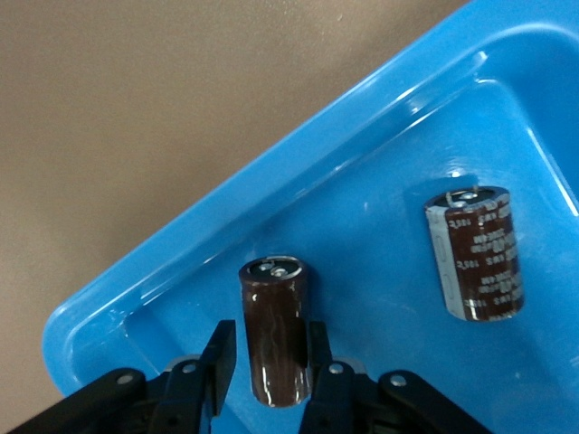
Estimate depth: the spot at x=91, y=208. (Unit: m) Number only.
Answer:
0.17
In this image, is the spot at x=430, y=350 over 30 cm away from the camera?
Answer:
No.
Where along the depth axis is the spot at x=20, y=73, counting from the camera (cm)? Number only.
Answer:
16
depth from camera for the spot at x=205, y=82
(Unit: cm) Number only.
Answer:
15
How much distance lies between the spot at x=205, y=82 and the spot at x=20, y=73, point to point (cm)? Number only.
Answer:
9
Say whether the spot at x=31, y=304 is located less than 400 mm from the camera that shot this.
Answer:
Yes.
